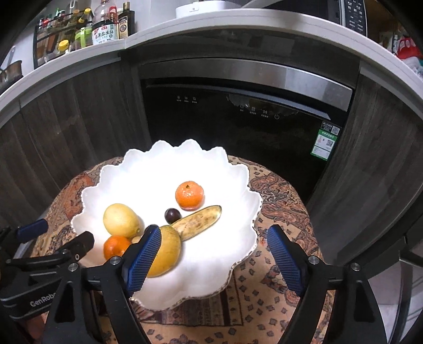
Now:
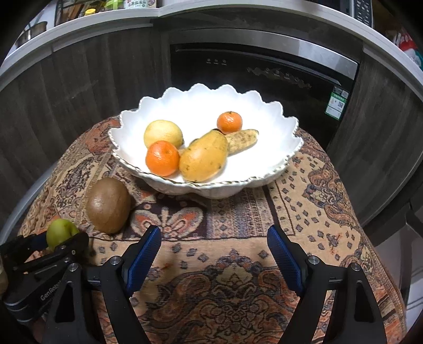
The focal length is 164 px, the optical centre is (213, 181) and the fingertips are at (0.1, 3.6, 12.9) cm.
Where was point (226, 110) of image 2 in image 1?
[186, 179]
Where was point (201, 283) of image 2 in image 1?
out of view
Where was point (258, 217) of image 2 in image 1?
[208, 309]
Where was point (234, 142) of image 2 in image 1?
[188, 230]
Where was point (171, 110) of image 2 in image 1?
[133, 177]
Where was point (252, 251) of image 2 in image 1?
[199, 337]
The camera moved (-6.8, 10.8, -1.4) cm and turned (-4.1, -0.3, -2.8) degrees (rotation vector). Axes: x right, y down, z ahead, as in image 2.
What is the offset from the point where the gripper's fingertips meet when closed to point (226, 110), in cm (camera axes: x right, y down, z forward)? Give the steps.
In image 1: (186, 179)
Lens distortion: too large to triangulate
Depth by eye ~ 31.5 cm
Right of the camera ~ 2.8 cm
Down from the camera ~ -14.7 cm
From the fingertips = (right, down, depth) - fingertips = (2.8, -14.7, 31.5) - (0.1, 3.6, 12.9) = (2.7, -18.3, 18.6) cm
Between the fingers? no
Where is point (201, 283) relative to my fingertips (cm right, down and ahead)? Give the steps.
In image 1: out of view, so can't triangulate
Depth by eye ~ 13.7 cm
Right of the camera ~ -1.2 cm
Down from the camera ~ 9.9 cm
From the fingertips = (right, down, depth) - fingertips = (-1.2, 9.9, 13.7) - (0.1, 3.6, 12.9) = (-1.3, 6.3, 0.8) cm
Between the fingers? no
